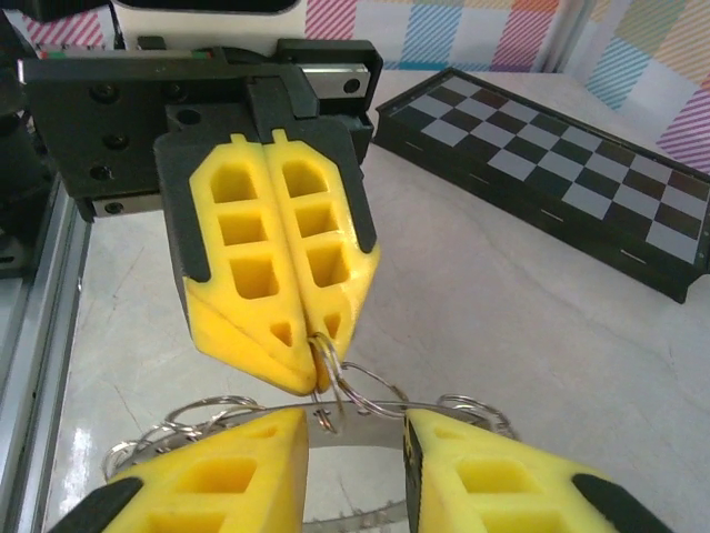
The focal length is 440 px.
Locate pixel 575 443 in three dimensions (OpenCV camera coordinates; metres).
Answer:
(0.148, 0.119, 0.293)

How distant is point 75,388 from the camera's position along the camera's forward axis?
27.1 centimetres

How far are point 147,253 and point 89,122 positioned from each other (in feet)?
0.85

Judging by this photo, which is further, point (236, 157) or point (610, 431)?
point (610, 431)

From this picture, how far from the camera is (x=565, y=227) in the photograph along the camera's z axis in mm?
426

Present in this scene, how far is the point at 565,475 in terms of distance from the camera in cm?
6.4

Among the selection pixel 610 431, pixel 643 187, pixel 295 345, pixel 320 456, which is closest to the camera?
pixel 295 345

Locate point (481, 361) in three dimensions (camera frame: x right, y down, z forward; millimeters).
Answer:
(95, 71, 327)

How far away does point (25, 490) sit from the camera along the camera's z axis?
233mm

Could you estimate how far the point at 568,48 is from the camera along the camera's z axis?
2.488 ft

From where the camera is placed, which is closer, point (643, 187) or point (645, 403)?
point (645, 403)

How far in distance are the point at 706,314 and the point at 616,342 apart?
11.1cm

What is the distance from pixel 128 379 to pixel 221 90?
228 mm

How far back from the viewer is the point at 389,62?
2.365 feet

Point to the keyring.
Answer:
[348, 392]

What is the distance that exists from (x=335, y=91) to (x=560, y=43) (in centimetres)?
78.4

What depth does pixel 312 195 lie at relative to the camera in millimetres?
114

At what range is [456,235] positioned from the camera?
420 millimetres
